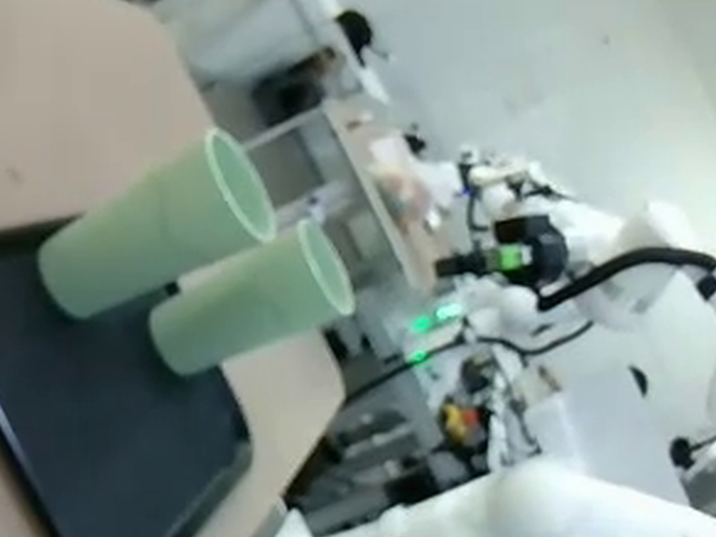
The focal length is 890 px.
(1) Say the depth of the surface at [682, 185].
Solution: Estimated at 473.9 centimetres.
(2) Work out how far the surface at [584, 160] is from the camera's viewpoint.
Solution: 489.1 centimetres.
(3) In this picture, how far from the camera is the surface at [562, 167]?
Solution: It's 492.3 centimetres away.
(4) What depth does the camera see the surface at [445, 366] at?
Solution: Maybe 257.9 centimetres.
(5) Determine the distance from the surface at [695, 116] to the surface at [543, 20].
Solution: They're about 99.3 centimetres apart.
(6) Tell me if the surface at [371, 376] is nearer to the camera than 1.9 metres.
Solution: no
